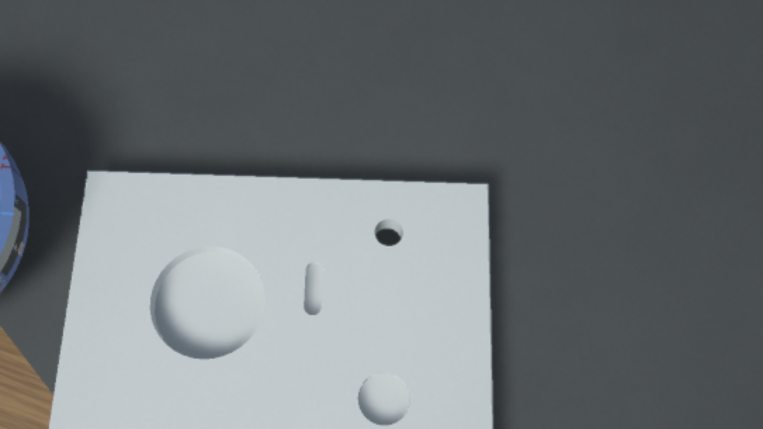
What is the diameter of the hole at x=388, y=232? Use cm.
1.0 cm

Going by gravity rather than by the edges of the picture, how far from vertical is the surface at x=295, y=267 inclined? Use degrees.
90°

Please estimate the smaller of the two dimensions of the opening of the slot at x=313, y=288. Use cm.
0.6 cm

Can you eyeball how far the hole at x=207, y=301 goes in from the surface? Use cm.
0.7 cm

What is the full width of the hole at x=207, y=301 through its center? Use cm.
4.0 cm

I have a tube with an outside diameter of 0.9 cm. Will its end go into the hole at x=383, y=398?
Yes

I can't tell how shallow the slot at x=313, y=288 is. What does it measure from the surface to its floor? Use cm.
0.4 cm

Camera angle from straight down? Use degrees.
19°

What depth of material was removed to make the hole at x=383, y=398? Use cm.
0.4 cm

